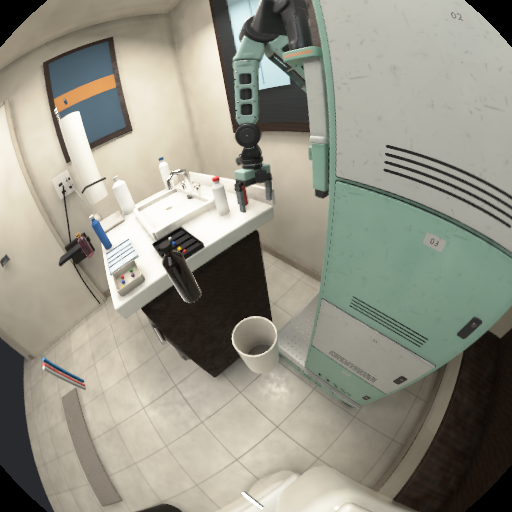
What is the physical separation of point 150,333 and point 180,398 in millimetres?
594

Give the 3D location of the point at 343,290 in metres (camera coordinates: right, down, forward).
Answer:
(0.188, 0.074, 0.395)

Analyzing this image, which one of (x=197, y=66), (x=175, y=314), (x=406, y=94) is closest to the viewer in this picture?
(x=406, y=94)

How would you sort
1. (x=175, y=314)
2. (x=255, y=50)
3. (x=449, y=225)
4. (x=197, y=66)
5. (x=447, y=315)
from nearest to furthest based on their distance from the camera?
1. (x=449, y=225)
2. (x=447, y=315)
3. (x=255, y=50)
4. (x=175, y=314)
5. (x=197, y=66)

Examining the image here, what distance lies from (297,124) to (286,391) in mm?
1461

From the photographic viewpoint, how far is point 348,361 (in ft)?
1.739

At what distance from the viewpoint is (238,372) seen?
106.3 cm

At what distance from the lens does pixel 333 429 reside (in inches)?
28.03

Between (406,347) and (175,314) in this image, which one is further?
(175,314)

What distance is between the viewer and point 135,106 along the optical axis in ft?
3.761

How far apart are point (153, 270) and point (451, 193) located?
2.167 ft

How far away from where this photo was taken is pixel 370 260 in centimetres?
30.3

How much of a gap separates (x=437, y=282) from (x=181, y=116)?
2118 millimetres

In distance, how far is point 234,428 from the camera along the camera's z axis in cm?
79.6

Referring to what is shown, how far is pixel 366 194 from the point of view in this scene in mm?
248

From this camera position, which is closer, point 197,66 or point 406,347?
point 406,347

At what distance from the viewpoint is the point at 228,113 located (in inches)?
47.16

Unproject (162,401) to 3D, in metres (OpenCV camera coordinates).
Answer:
(-0.591, 0.920, 0.923)

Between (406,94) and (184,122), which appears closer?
(406,94)

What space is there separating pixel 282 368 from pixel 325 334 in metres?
0.663

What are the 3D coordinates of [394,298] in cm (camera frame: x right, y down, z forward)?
(25.3, 7.8, 29.6)

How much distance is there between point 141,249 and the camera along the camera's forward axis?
0.619 meters

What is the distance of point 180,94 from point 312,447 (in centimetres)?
279.9
